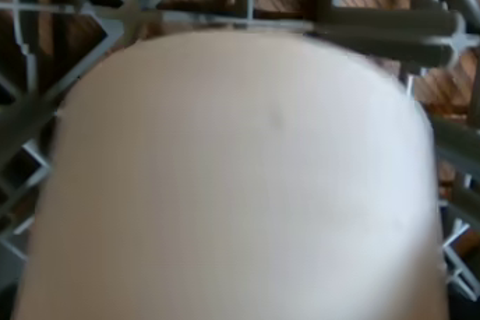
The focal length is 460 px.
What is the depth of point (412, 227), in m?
0.07
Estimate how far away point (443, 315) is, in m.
0.07
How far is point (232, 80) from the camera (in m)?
0.07
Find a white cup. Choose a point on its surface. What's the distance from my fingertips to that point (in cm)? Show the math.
Where the fingertips would meet: pixel (232, 290), depth ≈ 9.5 cm
White cup: pixel (236, 199), depth ≈ 6.3 cm
Ahead = object depth - fingertip depth = 6.3 - 9.5 = -3.2 cm
Right of the fingertips ≈ 0.1 cm
Down from the fingertips ≈ -2.4 cm
Straight-line distance = √(ahead² + right² + down²) = √((-3.2)² + 0.1² + (-2.4)²) = 4.0 cm
